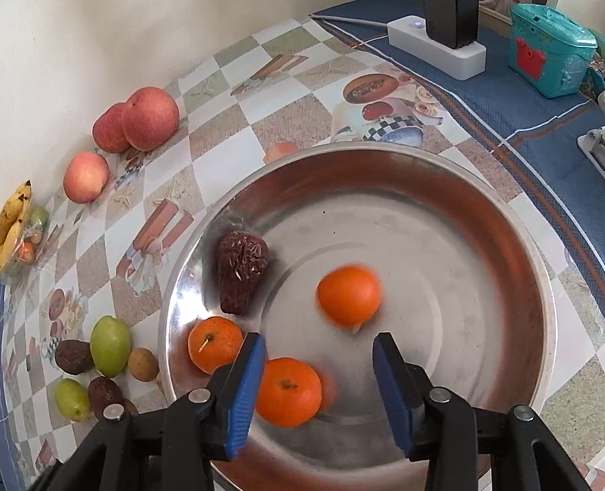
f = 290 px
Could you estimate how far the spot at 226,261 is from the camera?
approx. 181mm
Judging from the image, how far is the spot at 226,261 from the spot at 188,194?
approx. 104mm
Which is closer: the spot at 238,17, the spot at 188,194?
the spot at 188,194
